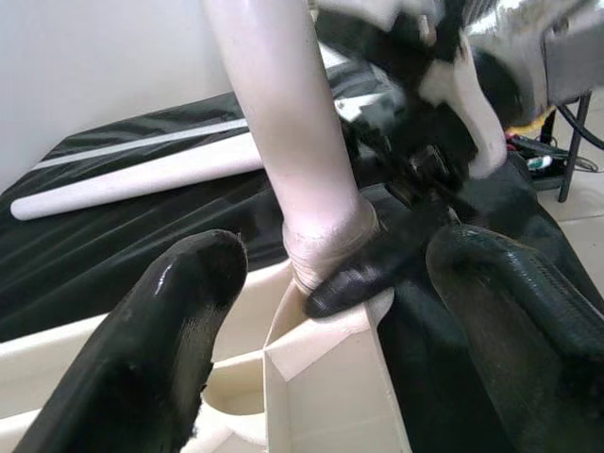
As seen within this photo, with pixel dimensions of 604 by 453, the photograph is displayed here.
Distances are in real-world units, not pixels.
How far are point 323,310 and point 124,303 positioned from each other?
9.5 centimetres

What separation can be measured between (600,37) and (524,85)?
33 mm

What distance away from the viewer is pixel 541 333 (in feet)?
0.20

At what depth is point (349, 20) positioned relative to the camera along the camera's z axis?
0.418ft

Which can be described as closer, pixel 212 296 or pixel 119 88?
pixel 212 296

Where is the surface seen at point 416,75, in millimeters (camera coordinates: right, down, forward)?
(42, -57, 141)

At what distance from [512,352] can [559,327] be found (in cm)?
1.2

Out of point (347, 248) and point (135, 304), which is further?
point (347, 248)

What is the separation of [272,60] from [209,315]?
0.08 m

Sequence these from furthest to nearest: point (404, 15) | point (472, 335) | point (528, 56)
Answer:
point (528, 56) → point (404, 15) → point (472, 335)

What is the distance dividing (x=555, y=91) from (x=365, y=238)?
11.8 centimetres

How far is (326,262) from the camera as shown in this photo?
15.6cm

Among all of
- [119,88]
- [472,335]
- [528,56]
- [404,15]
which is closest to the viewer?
[472,335]

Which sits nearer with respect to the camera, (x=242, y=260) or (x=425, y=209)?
(x=242, y=260)

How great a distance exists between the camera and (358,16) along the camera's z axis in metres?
0.12

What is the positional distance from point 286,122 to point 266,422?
0.12 m

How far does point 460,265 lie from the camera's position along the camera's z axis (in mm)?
84

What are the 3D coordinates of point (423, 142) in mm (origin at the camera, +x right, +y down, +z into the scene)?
(50, -36, 157)

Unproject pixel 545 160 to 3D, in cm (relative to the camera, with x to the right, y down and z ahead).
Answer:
(59.7, -16.6, 92.4)

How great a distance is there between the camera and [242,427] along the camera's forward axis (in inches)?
6.87

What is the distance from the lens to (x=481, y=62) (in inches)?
6.85

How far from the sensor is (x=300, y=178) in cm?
13.9

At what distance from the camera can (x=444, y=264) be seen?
91 mm
